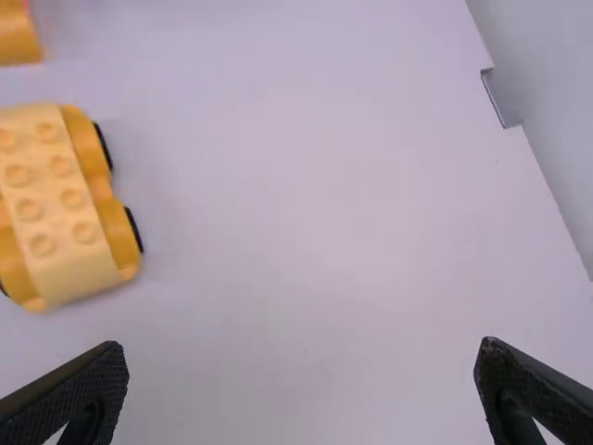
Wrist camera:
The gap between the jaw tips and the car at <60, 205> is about 13 cm.
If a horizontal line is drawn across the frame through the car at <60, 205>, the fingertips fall below it.
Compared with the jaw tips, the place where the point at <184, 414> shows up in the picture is lower.
